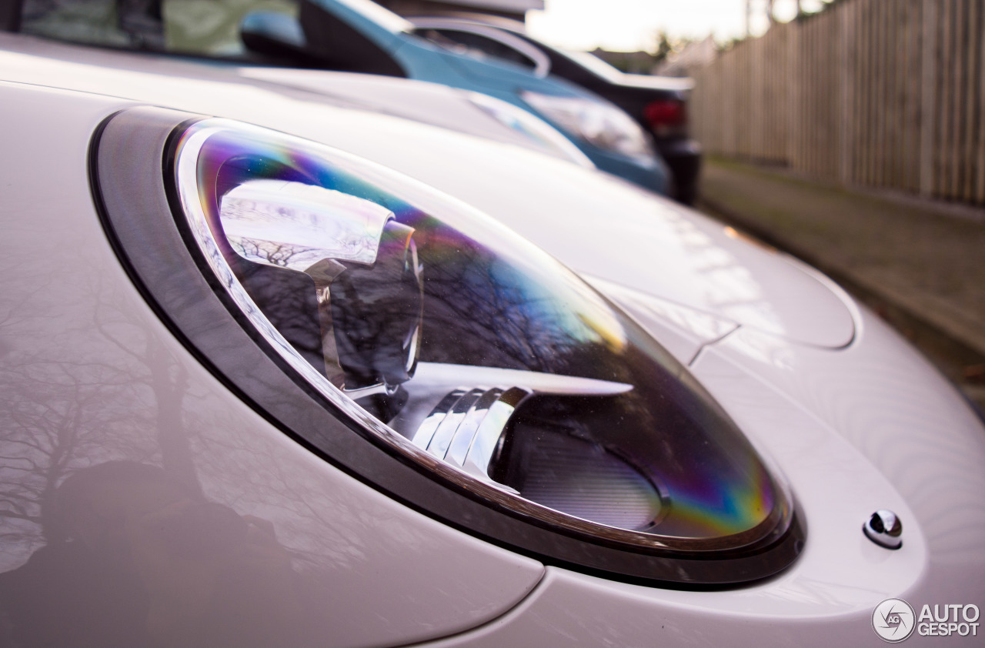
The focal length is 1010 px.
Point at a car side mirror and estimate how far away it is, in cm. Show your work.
Location: (274, 35)
Edge pixels: (240, 23), (310, 53)
Size in the image = √((310 - 240)² + (53 - 23)²) = 76 px
Physical size ≈ 21.0 cm
Depth = focal length · physical size / size in the image = 1010 · 21.0 / 76 = 279.1 cm
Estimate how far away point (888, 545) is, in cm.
92.2
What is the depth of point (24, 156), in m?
0.83
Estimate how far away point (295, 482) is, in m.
0.78
